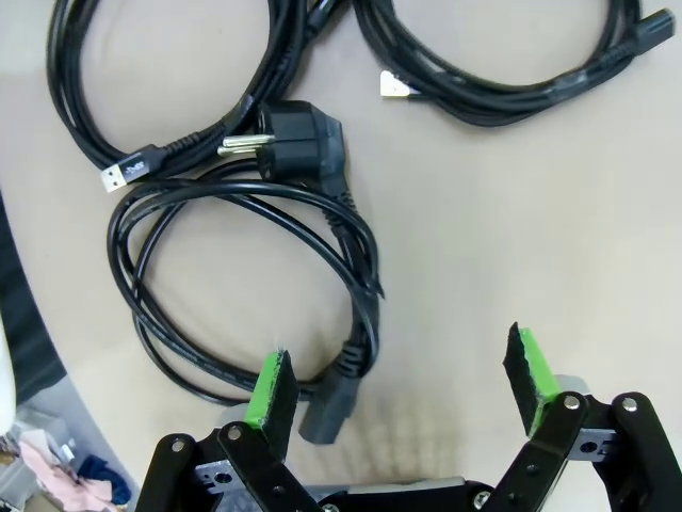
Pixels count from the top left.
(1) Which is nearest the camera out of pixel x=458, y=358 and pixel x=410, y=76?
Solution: pixel x=410, y=76
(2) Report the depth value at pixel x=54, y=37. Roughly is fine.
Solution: 0.16m
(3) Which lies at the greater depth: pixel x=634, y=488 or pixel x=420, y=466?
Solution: pixel x=420, y=466
